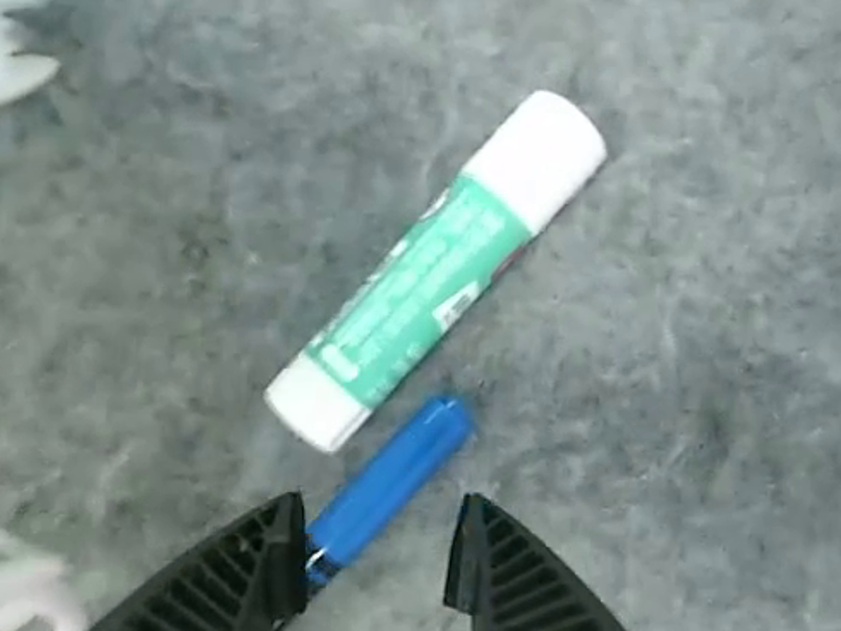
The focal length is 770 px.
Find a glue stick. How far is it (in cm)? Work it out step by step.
Location: (440, 276)
Edge pixels: (289, 428), (583, 111)
Size in the image = √((583 − 289)² + (428 − 111)²) = 432 px
Actual size ≈ 8.3 cm
Distance from the camera = focal length × actual size ÷ size in the image = 770 × 8.3 ÷ 432 = 14.8 cm
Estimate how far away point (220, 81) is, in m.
0.180
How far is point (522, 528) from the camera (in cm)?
12.1
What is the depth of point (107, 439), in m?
0.176
